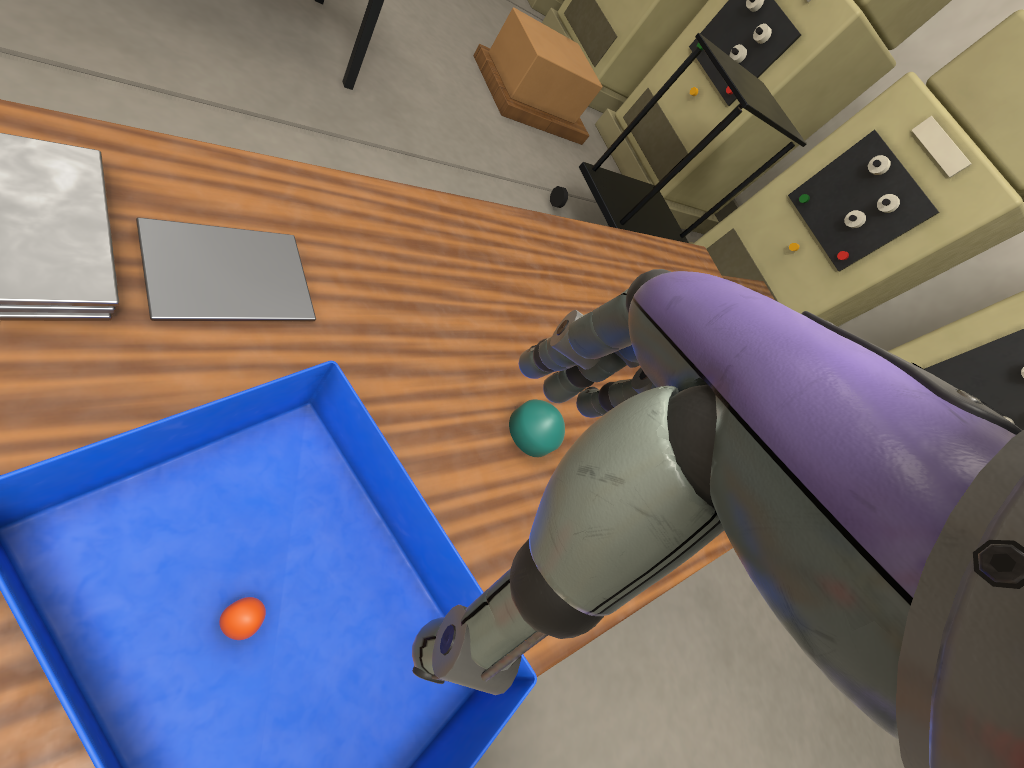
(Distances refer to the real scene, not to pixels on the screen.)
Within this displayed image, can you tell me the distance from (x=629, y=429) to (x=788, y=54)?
14.005 ft

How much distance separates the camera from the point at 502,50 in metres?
3.50

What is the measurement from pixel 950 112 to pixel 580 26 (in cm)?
317.0

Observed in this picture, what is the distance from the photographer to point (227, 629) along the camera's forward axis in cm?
59.0

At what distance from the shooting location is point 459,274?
118.0cm

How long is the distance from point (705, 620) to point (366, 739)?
84.13 inches

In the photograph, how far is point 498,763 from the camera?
1514 millimetres

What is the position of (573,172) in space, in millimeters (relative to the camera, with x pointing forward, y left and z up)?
(3742, -486, 1671)

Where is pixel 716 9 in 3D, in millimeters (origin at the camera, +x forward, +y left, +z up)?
(3543, -1530, 2802)

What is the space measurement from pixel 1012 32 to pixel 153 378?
4064 millimetres

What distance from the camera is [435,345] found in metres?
1.03

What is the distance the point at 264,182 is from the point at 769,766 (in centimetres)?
294.2

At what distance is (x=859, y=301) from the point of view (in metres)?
3.28

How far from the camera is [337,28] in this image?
2.84 meters

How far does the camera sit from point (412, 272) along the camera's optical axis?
1093 millimetres

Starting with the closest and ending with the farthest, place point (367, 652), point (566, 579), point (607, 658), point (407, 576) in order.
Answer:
point (566, 579) < point (367, 652) < point (407, 576) < point (607, 658)

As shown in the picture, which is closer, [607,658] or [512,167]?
[607,658]

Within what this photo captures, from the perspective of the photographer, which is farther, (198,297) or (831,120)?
(831,120)

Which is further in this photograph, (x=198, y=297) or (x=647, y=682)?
(x=647, y=682)

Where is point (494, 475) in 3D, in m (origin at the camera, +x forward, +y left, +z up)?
(0.964, 0.036, -0.186)

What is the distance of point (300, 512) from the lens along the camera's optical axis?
2.383 ft

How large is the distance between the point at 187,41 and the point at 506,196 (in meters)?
1.73

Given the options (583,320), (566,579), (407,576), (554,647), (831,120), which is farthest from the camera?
(831,120)
